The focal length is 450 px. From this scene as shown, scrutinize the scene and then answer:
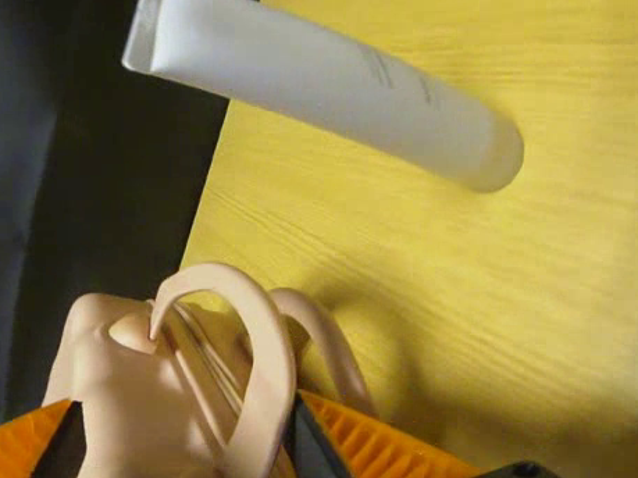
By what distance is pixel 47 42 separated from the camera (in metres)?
0.32

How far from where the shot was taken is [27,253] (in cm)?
36.5

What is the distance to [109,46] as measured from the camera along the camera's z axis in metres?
0.35

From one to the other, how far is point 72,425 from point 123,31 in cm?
40.0

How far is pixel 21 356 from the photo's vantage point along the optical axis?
0.39m

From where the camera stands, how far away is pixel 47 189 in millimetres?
359

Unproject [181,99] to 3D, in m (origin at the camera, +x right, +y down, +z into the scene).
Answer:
(-0.132, -0.160, 0.405)

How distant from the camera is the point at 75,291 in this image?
40.3 centimetres

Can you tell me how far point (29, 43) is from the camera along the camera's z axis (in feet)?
1.00

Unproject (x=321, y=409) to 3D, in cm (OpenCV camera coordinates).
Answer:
(0.4, 6.2, 13.3)

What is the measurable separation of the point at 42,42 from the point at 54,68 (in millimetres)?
34

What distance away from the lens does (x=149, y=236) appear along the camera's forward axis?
42.9 cm

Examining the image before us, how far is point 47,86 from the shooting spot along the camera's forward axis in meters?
0.33

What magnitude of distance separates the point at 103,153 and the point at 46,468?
36.8cm

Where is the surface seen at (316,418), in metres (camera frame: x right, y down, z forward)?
(0.002, 0.061, 0.124)
